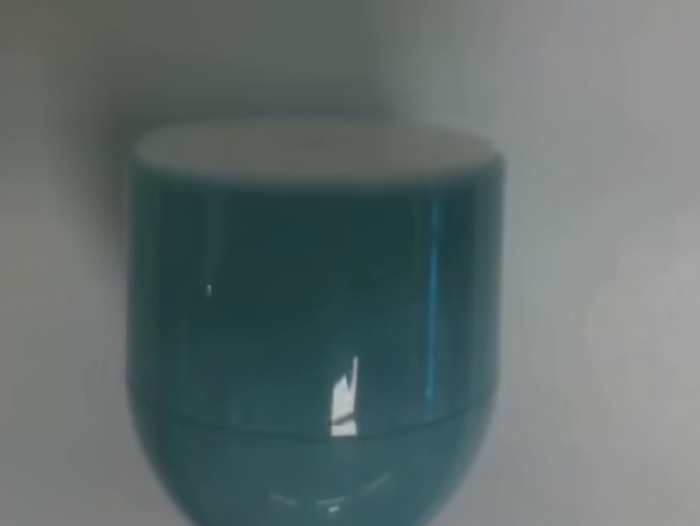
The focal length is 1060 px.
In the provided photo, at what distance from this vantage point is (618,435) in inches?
9.30

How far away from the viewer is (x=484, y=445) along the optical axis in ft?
0.780

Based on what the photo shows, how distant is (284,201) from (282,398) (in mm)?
28

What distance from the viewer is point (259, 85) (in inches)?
8.62

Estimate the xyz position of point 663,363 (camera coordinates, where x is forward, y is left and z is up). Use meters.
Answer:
(0.231, -0.068, -0.022)

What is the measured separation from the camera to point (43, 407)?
238mm

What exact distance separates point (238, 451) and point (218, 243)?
0.098 feet

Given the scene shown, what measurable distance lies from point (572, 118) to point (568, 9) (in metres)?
0.022

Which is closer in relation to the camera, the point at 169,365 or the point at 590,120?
the point at 169,365

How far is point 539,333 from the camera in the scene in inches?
9.08

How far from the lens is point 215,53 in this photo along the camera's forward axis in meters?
0.218

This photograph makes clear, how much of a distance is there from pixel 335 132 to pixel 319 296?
0.251ft

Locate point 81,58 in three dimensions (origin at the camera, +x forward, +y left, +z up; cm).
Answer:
(21.8, 5.5, 4.2)

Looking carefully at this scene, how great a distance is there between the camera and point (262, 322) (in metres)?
0.147

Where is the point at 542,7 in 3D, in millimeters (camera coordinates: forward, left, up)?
(213, -39, 51)

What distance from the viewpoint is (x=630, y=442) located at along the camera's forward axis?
0.236 meters

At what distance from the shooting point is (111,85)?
219 mm

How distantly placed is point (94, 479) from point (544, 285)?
11.0 cm

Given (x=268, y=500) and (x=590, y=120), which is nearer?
(x=268, y=500)

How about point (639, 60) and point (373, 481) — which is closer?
point (373, 481)
